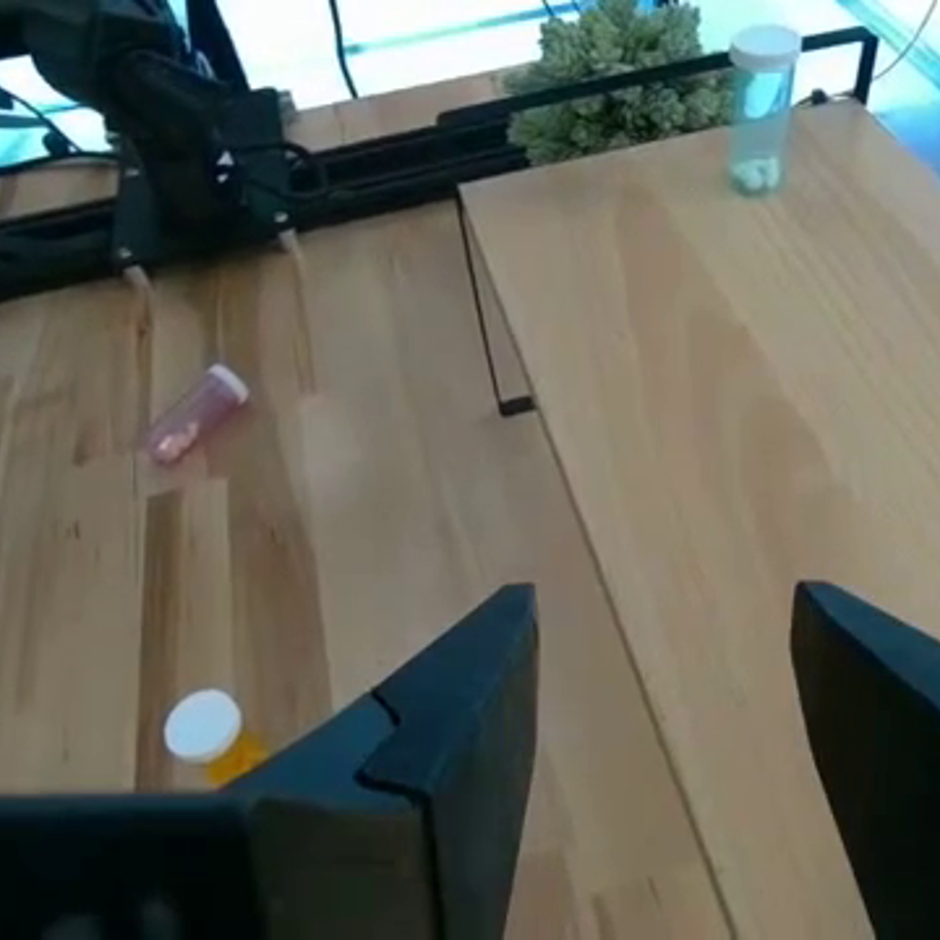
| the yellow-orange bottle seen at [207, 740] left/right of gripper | left |
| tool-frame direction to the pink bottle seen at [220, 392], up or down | down |
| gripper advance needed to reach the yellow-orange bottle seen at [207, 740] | 0.159 meters |
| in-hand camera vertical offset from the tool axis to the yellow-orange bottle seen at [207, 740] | 0.146 meters down |
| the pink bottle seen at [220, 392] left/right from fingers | 0.230 meters left |
